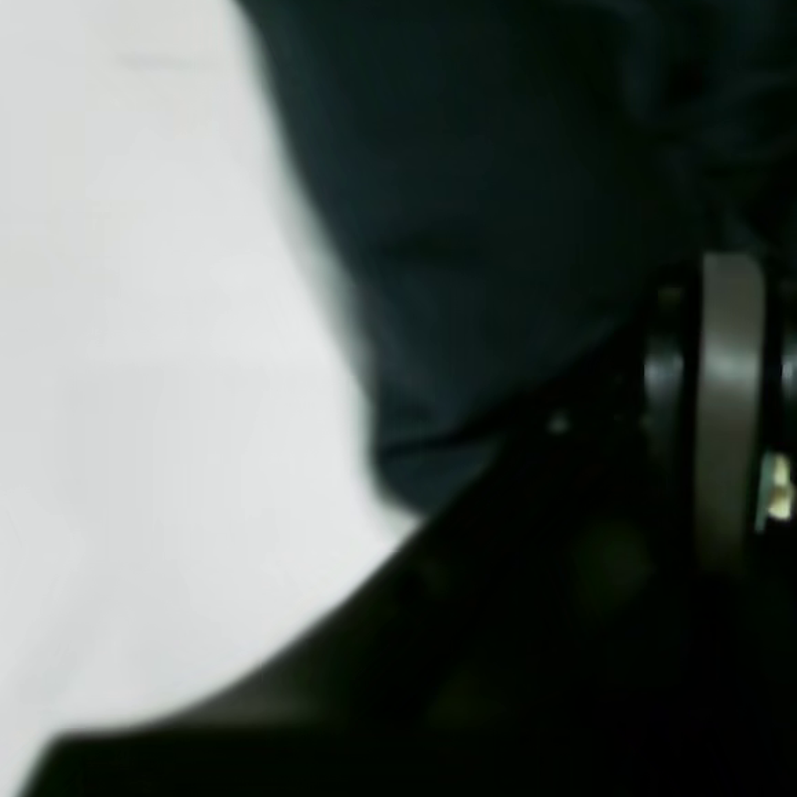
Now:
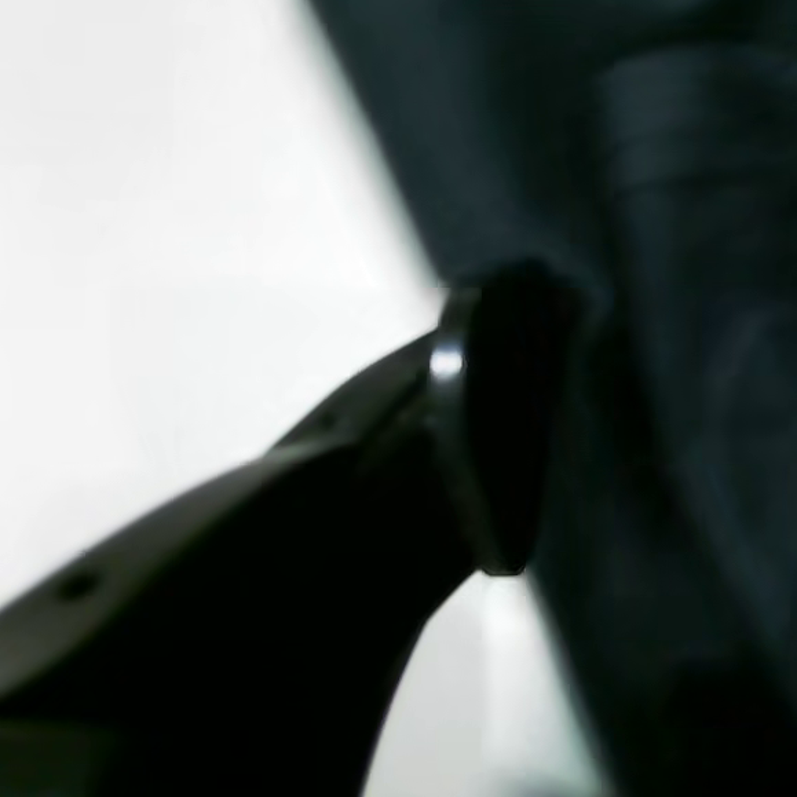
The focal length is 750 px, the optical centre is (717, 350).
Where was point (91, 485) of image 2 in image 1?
out of view
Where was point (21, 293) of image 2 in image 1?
out of view
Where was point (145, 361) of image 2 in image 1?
out of view
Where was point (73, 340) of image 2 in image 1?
out of view
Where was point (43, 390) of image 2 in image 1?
out of view
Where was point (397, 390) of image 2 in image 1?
on the gripper
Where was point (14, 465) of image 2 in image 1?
out of view
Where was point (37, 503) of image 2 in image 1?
out of view
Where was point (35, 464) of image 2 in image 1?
out of view
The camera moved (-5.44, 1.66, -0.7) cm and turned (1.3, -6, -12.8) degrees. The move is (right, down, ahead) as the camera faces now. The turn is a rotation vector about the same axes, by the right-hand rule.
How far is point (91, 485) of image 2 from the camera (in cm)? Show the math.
In image 1: out of view, so can't triangulate
Depth ≈ 12.5 cm
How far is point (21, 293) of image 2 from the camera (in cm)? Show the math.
In image 1: out of view, so can't triangulate
Depth ≈ 12.6 cm
